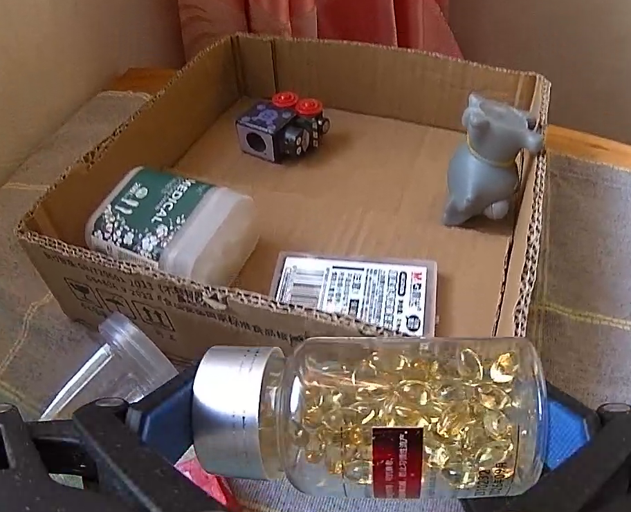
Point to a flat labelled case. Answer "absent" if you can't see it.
(359, 288)
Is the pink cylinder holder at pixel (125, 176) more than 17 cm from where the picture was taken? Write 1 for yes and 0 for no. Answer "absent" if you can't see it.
absent
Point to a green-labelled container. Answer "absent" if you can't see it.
(169, 219)
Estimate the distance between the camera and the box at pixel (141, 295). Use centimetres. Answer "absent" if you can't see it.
22.9
